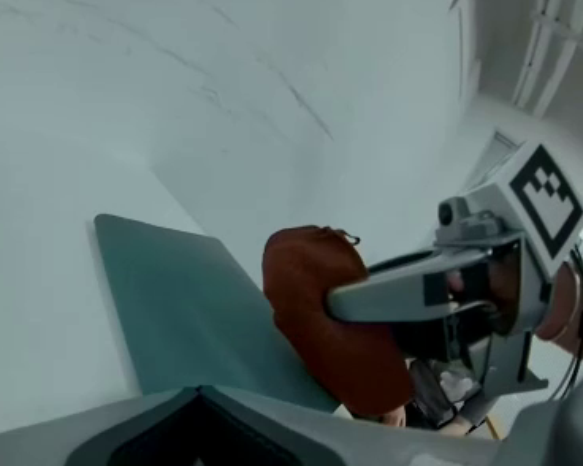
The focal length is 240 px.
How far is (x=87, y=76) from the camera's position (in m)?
0.246

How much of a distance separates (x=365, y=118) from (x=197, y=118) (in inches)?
26.31

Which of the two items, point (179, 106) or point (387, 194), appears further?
point (387, 194)

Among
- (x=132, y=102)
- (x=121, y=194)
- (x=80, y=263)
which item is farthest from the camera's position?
(x=132, y=102)

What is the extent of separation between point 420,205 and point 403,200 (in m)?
0.238

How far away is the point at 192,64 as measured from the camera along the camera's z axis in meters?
0.367

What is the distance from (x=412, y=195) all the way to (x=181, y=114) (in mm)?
2156

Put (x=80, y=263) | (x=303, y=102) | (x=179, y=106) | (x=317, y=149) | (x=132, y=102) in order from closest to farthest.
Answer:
(x=80, y=263) < (x=132, y=102) < (x=179, y=106) < (x=303, y=102) < (x=317, y=149)

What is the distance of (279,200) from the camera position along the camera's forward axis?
0.809m

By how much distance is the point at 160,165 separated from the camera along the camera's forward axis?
0.428 metres

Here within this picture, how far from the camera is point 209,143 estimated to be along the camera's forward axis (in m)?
0.490

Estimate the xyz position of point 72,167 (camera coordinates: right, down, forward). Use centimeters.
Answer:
(-26.5, -9.8, 21.8)

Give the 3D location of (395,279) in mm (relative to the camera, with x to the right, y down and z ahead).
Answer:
(65, 27, 150)

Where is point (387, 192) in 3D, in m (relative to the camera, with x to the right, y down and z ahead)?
(0.610, -0.259, 1.591)

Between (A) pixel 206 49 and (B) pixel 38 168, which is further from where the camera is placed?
(A) pixel 206 49

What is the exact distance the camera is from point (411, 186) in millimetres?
1955

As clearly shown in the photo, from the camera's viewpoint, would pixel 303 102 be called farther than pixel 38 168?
Yes

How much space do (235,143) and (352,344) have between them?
504mm

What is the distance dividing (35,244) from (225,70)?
0.458m

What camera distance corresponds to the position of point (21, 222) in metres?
0.106

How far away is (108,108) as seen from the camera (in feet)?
0.970

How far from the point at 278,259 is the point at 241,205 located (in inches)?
20.87

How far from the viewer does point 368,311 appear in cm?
15.4
